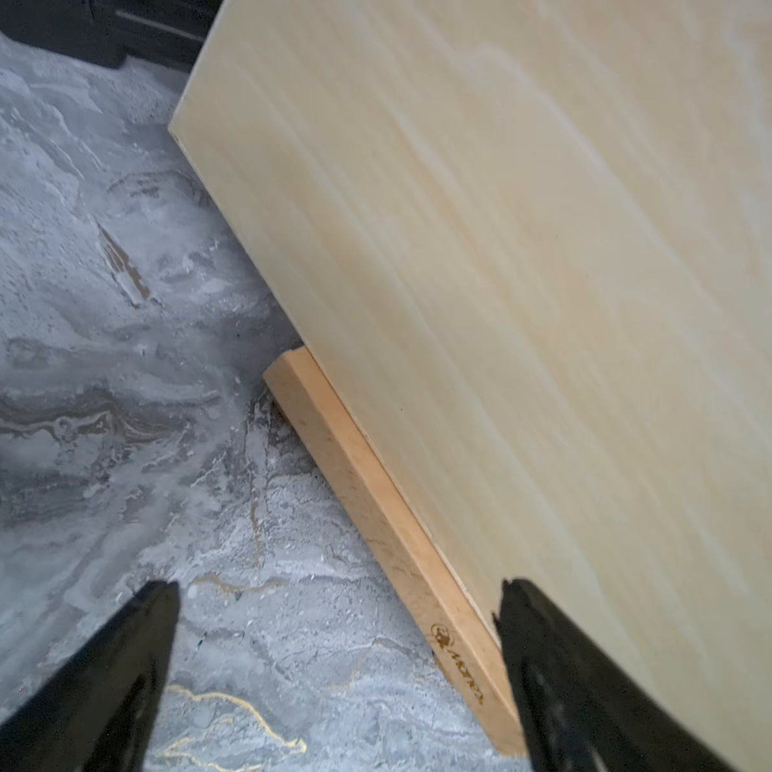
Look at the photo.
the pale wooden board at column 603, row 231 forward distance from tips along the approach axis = 2.7 inches
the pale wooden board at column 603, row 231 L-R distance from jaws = right by 3.1 inches
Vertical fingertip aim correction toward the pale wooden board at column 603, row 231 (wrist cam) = up
